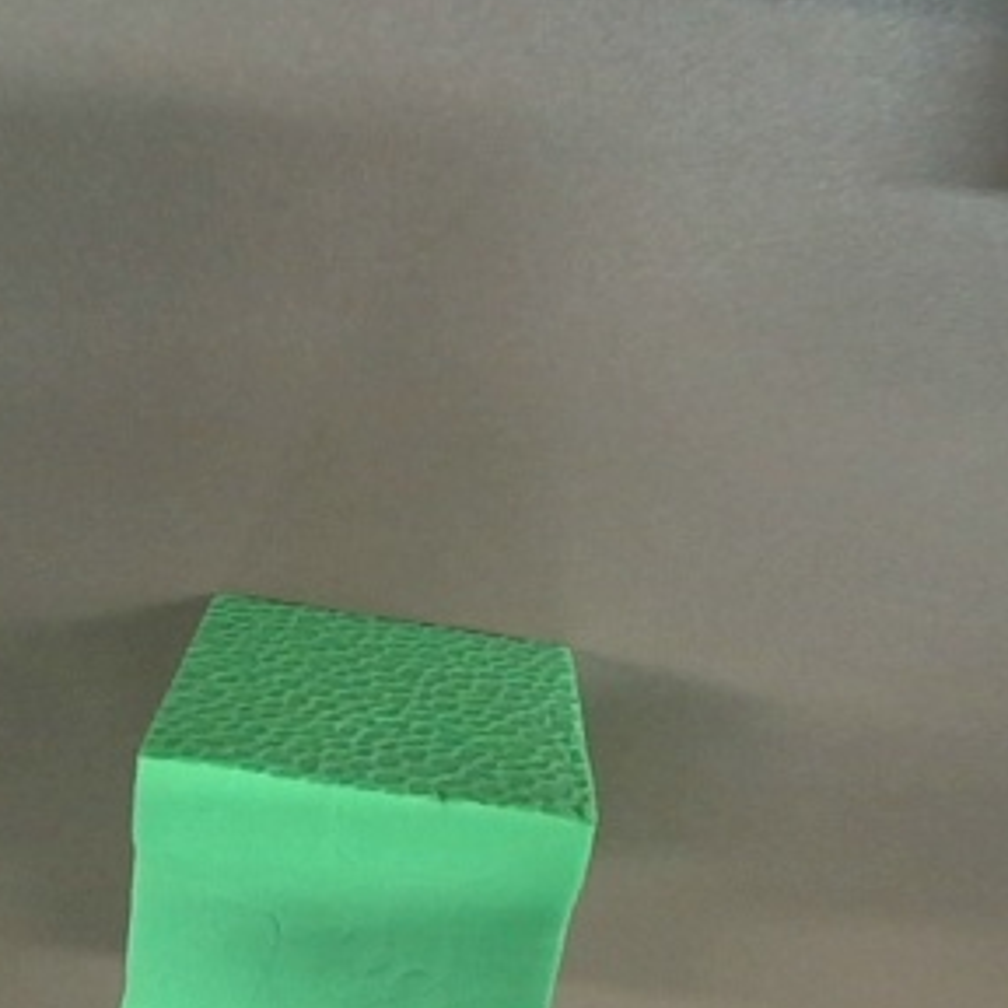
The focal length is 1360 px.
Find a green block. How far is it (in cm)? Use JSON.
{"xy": [362, 789], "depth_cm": 17.3}
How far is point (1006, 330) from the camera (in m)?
0.213
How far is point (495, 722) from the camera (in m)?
0.199
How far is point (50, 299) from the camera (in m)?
0.208
